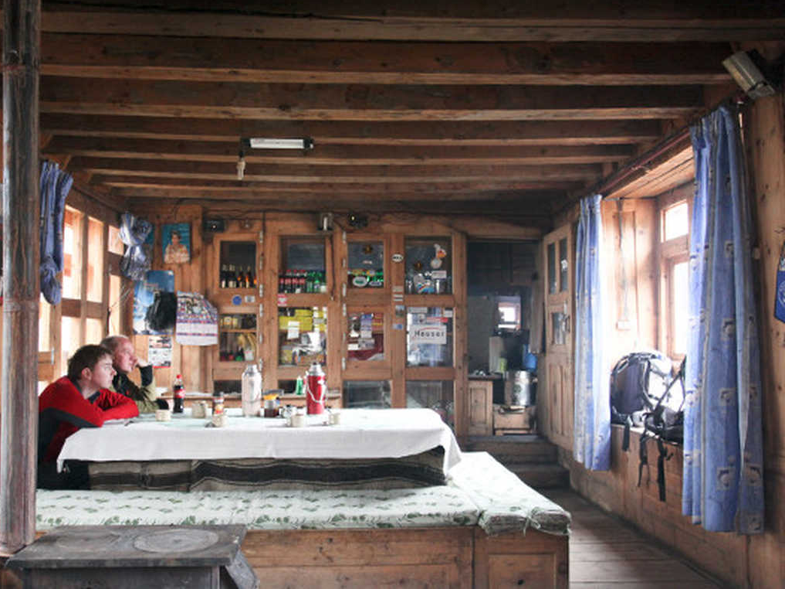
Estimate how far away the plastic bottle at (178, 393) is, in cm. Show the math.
Edges: (178, 374), (178, 413)
True size ~ 27.2 cm
Size in the image = 413 - 374 = 39 px
Focal length ~ 700 px
Distance from the camera = focal length * true size / size in the image = 700 * 27.2 / 39 = 488.2 cm
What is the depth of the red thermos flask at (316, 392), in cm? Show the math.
Edges: (315, 362), (315, 415)
True size ~ 32.8 cm
Size in the image = 415 - 362 = 53 px
Distance from the camera = focal length * true size / size in the image = 700 * 32.8 / 53 = 433.2 cm
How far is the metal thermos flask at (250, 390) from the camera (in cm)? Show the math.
Edges: (251, 363), (251, 416)
True size ~ 34.6 cm
Size in the image = 416 - 363 = 53 px
Distance from the camera = focal length * true size / size in the image = 700 * 34.6 / 53 = 457.0 cm
